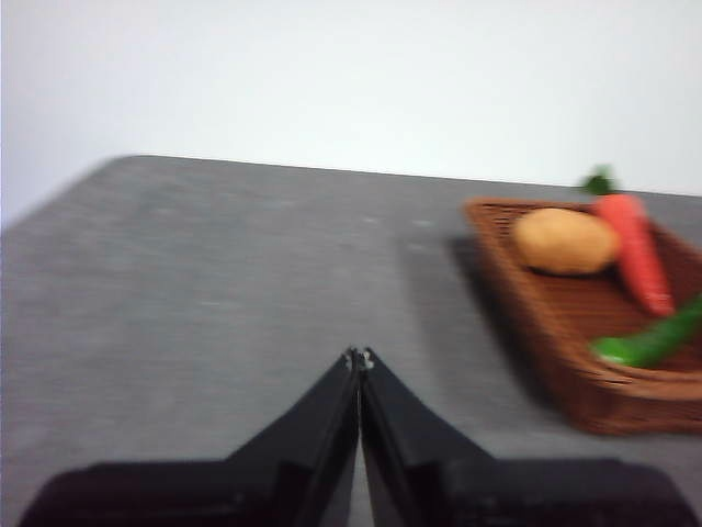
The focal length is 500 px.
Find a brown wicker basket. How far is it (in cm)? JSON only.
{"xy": [671, 401], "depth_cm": 28.4}
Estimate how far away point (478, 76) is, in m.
0.707
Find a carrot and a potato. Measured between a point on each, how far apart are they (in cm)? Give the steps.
Carrot: at (622, 211), depth ≈ 48.2 cm
Potato: at (556, 240), depth ≈ 45.7 cm
Gap in the image plane ≈ 7.9 cm
Depth gap = 48.2 − 45.7 = 2.5 cm
Distance = √(gap in the image plane² + depth gap²) = √(7.9² + 2.5²) = 8.3 cm
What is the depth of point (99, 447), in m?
0.271
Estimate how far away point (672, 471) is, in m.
0.294
